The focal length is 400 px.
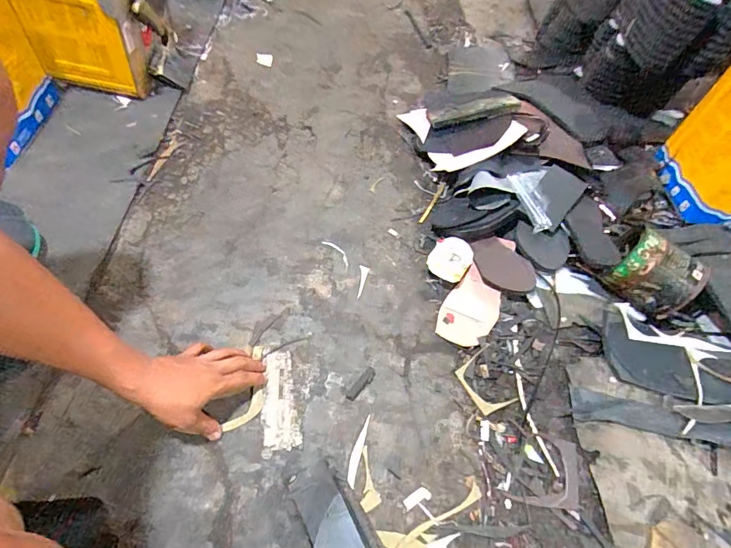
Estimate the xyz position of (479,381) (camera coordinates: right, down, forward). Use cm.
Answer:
(18.2, 17.1, 64.1)

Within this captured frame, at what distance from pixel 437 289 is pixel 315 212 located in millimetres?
278

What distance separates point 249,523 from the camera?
0.499 m

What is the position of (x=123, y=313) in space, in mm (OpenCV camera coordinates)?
(-371, 61, 620)

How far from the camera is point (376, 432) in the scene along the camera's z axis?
582mm

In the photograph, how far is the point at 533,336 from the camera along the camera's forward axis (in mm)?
687

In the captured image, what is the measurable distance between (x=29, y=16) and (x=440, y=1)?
128.4cm

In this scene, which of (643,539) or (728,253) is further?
(728,253)

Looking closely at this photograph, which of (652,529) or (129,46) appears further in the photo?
(129,46)

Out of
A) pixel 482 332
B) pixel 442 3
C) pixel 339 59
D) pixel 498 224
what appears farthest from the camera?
pixel 442 3

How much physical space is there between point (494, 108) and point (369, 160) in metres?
0.309

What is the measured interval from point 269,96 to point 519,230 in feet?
2.179

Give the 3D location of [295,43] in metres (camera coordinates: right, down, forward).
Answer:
(-0.198, -0.651, 1.140)

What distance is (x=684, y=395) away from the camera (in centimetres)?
60.5

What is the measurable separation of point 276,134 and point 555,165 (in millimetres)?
598

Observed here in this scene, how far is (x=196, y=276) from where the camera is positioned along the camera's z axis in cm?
67.8

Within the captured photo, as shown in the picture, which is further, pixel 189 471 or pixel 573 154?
pixel 573 154

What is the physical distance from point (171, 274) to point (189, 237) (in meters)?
0.082

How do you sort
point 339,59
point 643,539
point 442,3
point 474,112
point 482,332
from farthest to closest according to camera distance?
point 442,3 → point 339,59 → point 474,112 → point 482,332 → point 643,539

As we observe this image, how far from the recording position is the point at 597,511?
53.7 centimetres

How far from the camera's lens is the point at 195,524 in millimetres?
490

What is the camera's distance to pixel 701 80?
1.094 m

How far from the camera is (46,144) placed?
768 millimetres
